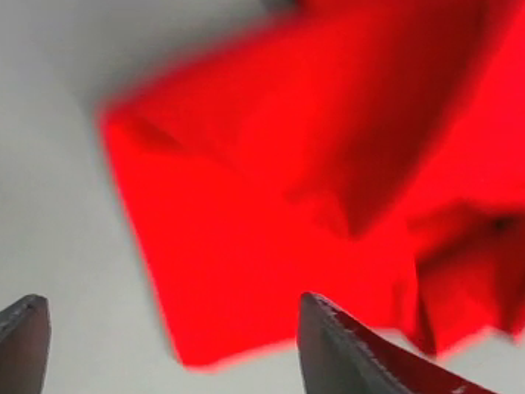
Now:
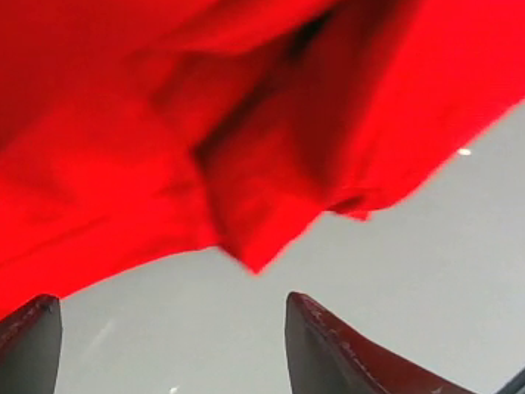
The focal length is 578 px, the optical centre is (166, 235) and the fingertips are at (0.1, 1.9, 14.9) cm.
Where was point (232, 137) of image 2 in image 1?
[450, 263]
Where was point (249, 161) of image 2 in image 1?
[463, 281]
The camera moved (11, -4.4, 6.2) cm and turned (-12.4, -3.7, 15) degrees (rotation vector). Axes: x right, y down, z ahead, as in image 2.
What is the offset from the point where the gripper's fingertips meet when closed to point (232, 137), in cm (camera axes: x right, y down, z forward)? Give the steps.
Match in image 1: (450, 263)
Lens distortion: small
Corrected for the turn = (450, 263) rotated by (12.4, 3.7, -15) degrees = (487, 52)
Disparity in x = 487 - 232 = 255 px
Pixels from centre = 487 - 166 = 321 px
Depth = (focal length * move right - pixels from centre * move ahead) / disparity = (578 * 11 - 321 * 6.2) / 255 = (6358 - 1990.2) / 255 = 4367.8 / 255 = 17.1 cm
Right of the camera = (x - centre x) * depth / focal length = (232 - 166) * 17.1 / 578 = 2.0 cm
Down from the camera = (y - centre y) * depth / focal length = (137 - 235) * 17.1 / 578 = -2.9 cm
From the fingertips = (right, down, depth) - fingertips = (2.0, -2.9, 17.1) - (0.1, 1.9, 14.9) = (1.9, -4.8, 2.2) cm
Between the fingers? no
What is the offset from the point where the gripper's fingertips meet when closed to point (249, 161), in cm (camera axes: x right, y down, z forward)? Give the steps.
Match in image 1: (463, 281)
Lens distortion: small
Corrected for the turn = (463, 281) rotated by (12.4, 3.7, -15) degrees = (504, 67)
Disparity in x = 504 - 249 = 255 px
Pixels from centre = 504 - 166 = 338 px
Depth = (focal length * move right - pixels from centre * move ahead) / disparity = (578 * 11 - 338 * 6.2) / 255 = (6358 - 2095.6) / 255 = 4262.4 / 255 = 16.7 cm
Right of the camera = (x - centre x) * depth / focal length = (249 - 166) * 16.7 / 578 = 2.4 cm
Down from the camera = (y - centre y) * depth / focal length = (161 - 235) * 16.7 / 578 = -2.1 cm
From the fingertips = (right, down, depth) - fingertips = (2.4, -2.1, 16.7) - (0.1, 1.9, 14.9) = (2.3, -4.0, 1.8) cm
Between the fingers? no
